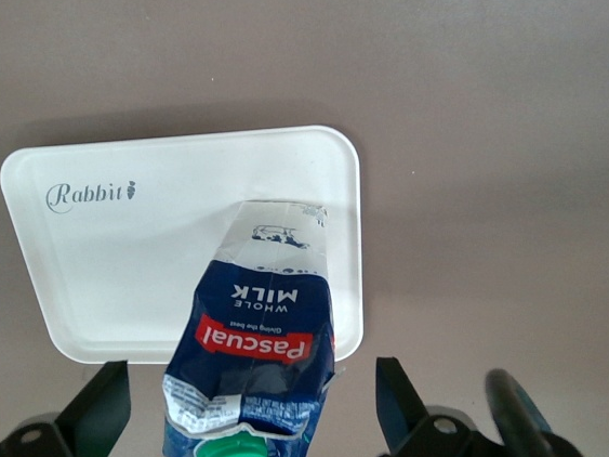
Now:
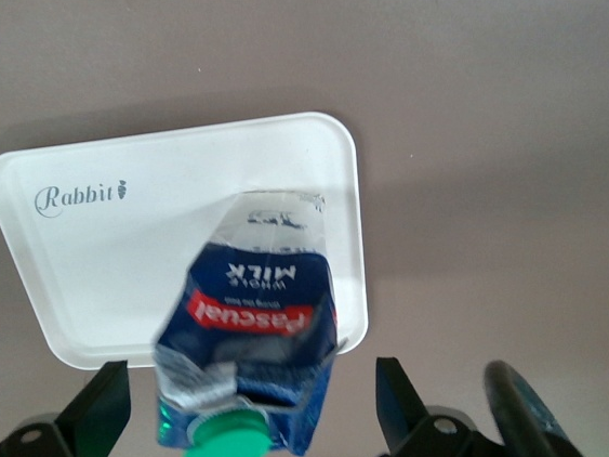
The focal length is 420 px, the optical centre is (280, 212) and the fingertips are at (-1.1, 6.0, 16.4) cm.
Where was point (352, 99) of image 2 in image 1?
[358, 114]
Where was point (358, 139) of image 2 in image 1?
[362, 153]
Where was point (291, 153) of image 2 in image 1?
[296, 164]
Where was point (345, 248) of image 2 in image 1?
[344, 260]
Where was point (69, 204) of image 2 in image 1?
[79, 201]
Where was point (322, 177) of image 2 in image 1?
[326, 189]
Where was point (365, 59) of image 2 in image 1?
[372, 77]
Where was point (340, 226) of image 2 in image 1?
[340, 238]
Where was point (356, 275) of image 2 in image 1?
[354, 288]
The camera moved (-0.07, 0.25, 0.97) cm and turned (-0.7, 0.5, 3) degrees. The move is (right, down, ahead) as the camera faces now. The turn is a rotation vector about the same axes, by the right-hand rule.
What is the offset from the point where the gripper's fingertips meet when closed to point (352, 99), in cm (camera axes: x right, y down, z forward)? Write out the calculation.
Match in image 1: (358, 114)
Lens distortion: small
Without the rotation = (358, 114) rotated by (0.7, -0.5, -3) degrees = (349, 105)
Parallax in y = 105 − 99 = 6 px, too small to triangulate
Estimated depth ≈ 30.9 cm
Right of the camera = (x − centre x) × depth ÷ focal length = (352 − 280) × 30.9 ÷ 420 = 5.3 cm
Down from the camera = (y − centre y) × depth ÷ focal length = (99 − 212) × 30.9 ÷ 420 = -8.3 cm
From the fingertips = (right, down, depth) − fingertips = (5.3, -8.3, 30.9) − (-1.1, 6.0, 16.4) = (6.4, -14.3, 14.5) cm
Between the fingers? no
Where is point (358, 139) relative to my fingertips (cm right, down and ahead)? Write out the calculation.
Match in image 1: (362, 153)
Lens distortion: small
Without the rotation = (362, 153) rotated by (0.7, -0.5, -3) degrees = (355, 144)
Parallax in y = 144 − 139 = 5 px, too small to triangulate
Estimated depth ≈ 31.9 cm
Right of the camera = (x − centre x) × depth ÷ focal length = (358 − 280) × 31.9 ÷ 420 = 5.9 cm
Down from the camera = (y − centre y) × depth ÷ focal length = (139 − 212) × 31.9 ÷ 420 = -5.5 cm
From the fingertips = (right, down, depth) − fingertips = (5.9, -5.5, 31.9) − (-1.1, 6.0, 16.4) = (7.0, -11.5, 15.5) cm
Between the fingers? no
